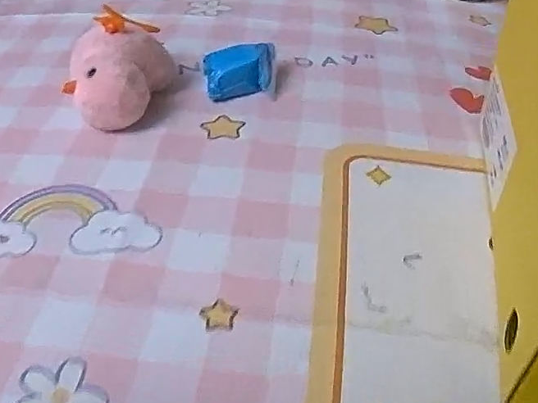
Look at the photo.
Measured against the pink plush chick, does the small blue wrapped block seen at x=235, y=71 sit left or right in the frame?
A) right
B) left
=> A) right
Is the 8cm finger gap too small to fit the small blue wrapped block seen at x=235, y=71?
A) Yes
B) No
=> B) No
